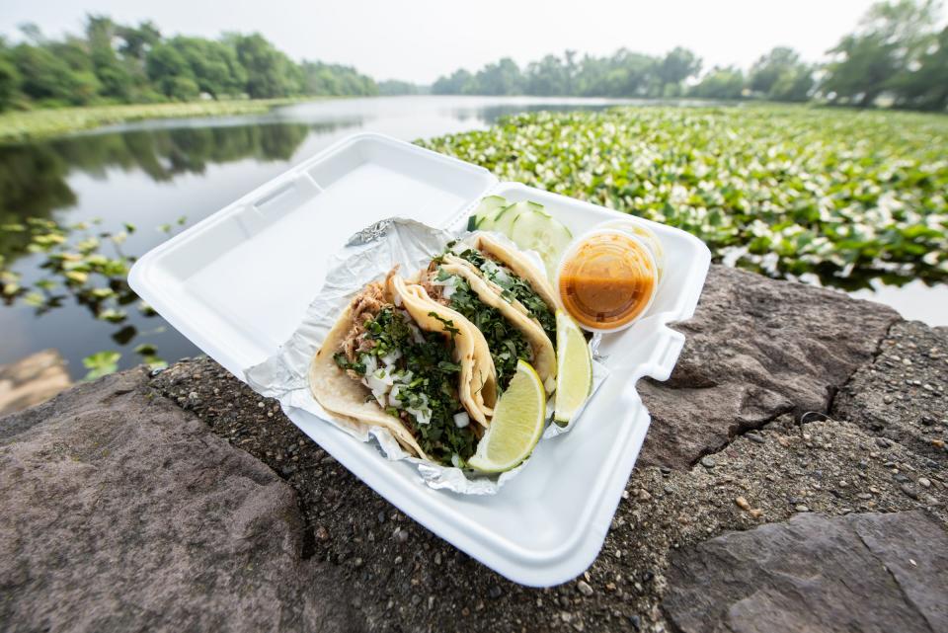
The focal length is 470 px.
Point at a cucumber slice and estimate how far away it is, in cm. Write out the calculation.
Pixel: (541, 237)
Edge pixels: (518, 214), (561, 257)
Span in the image = sqrt((561 - 518)**2 + (257 - 214)**2) = 61 px
True span ~ 4.3 cm
Distance = focal length * true span / span in the image = 470 * 4.3 / 61 = 33.1 cm
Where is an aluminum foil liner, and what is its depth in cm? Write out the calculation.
Pixel: (322, 319)
Edge pixels: (331, 257), (464, 494)
Span in the image = sqrt((464 - 331)**2 + (494 - 257)**2) = 272 px
True span ~ 16.0 cm
Distance = focal length * true span / span in the image = 470 * 16.0 / 272 = 27.6 cm
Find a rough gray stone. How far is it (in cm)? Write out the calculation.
Pixel: (754, 360)
Edge pixels: (642, 449), (875, 303)
Span in the image = sqrt((875 - 642)**2 + (449 - 303)**2) = 275 px
True span ~ 19.8 cm
Distance = focal length * true span / span in the image = 470 * 19.8 / 275 = 33.8 cm
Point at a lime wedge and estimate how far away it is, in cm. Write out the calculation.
Pixel: (513, 424)
Edge pixels: (491, 472), (536, 373)
Span in the image = sqrt((536 - 491)**2 + (472 - 373)**2) = 109 px
True span ~ 5.4 cm
Distance = focal length * true span / span in the image = 470 * 5.4 / 109 = 23.3 cm
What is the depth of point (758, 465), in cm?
27.4
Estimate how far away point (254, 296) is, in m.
0.300
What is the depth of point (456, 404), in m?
0.256
